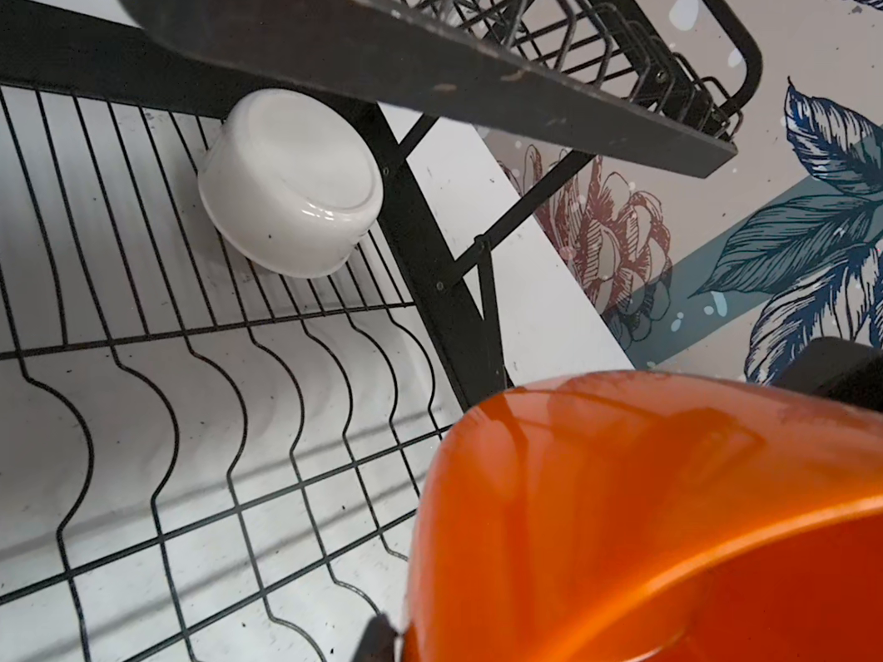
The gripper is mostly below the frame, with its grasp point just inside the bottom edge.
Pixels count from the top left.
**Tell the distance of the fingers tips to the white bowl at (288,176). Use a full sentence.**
Distance from the claw tips to the white bowl at (288,176) is estimated at 0.268 meters.

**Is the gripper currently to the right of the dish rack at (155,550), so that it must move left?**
yes

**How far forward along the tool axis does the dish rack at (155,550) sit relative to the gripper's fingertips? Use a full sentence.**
Looking down the gripper's axis, the fingertips are behind the dish rack at (155,550) by 0.121 meters.

